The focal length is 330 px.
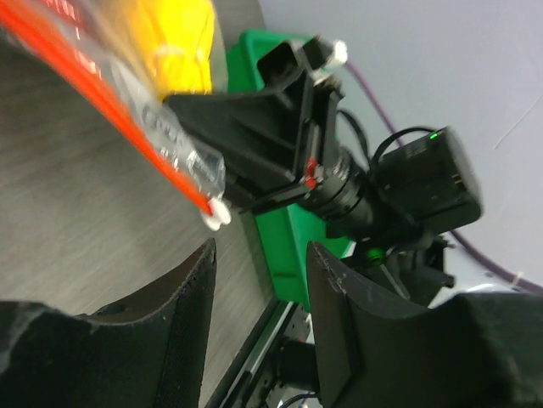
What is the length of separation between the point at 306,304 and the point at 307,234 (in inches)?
5.98

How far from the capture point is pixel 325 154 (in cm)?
20.5

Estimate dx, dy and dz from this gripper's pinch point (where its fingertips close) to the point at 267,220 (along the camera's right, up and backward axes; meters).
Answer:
(-0.003, -0.001, -0.296)

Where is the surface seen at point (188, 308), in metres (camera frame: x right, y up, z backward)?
(-0.021, -0.026, -0.084)

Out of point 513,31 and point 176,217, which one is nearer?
point 176,217

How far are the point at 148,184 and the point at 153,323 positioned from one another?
0.267m

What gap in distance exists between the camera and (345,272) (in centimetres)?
10.4

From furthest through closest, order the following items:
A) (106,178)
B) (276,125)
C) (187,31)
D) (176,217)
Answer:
(176,217) → (106,178) → (276,125) → (187,31)

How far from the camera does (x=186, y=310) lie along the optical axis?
0.269 ft

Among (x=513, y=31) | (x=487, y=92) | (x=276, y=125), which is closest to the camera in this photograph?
(x=276, y=125)

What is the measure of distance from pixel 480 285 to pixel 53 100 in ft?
1.173

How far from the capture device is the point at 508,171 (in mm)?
519

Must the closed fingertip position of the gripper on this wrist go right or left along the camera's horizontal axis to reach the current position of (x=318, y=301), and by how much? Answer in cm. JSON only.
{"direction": "right", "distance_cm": 1.8}

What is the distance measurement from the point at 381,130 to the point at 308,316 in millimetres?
343

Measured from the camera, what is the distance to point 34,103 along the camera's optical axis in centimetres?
22.6

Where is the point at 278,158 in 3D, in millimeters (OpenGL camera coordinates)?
(4, 28, -199)

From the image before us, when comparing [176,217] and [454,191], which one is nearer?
[454,191]

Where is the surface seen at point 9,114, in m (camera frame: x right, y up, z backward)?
(-0.170, 0.059, -0.213)

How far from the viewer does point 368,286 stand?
0.092 meters

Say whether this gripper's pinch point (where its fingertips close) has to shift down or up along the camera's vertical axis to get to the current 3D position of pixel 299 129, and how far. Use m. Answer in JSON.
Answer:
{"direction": "up", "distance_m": 0.065}

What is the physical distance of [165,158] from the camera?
14.6cm

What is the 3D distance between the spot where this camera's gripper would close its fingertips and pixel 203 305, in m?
0.052

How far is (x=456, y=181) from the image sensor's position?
0.707ft

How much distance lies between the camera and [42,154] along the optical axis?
229 mm

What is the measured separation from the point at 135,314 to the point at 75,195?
21.4 cm

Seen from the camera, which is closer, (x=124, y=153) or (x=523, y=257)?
(x=124, y=153)

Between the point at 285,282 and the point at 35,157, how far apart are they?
335 mm
